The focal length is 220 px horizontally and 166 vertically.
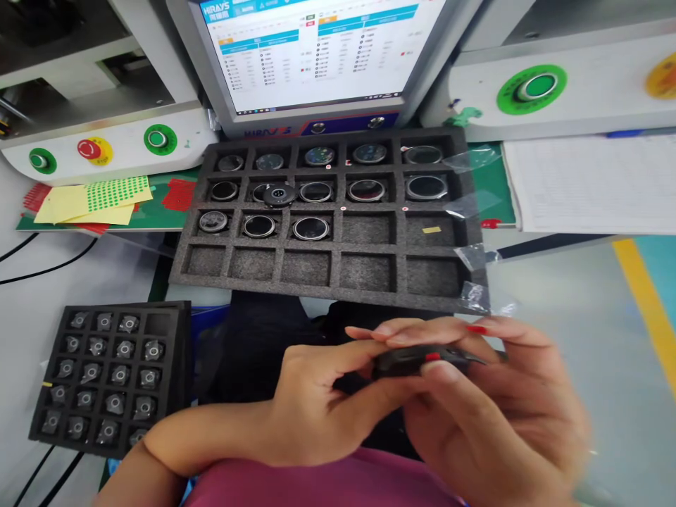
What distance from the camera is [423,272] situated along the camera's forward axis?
0.315m

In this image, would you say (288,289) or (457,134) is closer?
(288,289)

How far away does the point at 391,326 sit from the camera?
15.3 cm

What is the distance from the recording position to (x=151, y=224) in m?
0.539

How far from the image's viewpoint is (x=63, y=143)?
0.247m

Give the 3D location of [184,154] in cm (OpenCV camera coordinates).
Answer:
(-24.2, -22.1, 31.2)

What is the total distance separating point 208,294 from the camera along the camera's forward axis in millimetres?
966

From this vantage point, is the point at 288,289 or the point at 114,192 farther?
the point at 114,192

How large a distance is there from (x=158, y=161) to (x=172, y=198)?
8.4 cm

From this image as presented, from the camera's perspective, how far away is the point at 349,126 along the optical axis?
1.201 feet

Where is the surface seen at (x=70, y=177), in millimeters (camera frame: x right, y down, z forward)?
(-486, -198, 278)

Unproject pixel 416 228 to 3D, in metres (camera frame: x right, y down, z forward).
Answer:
(0.088, -0.040, 0.334)

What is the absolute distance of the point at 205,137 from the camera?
1.034 feet

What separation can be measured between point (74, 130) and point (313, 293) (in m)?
0.520

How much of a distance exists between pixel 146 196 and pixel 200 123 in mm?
185

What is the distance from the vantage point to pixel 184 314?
0.431 metres

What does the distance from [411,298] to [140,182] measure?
48.7 cm

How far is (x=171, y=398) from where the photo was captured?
359mm

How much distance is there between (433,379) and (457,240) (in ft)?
0.791

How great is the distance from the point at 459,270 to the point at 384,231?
3.73 inches
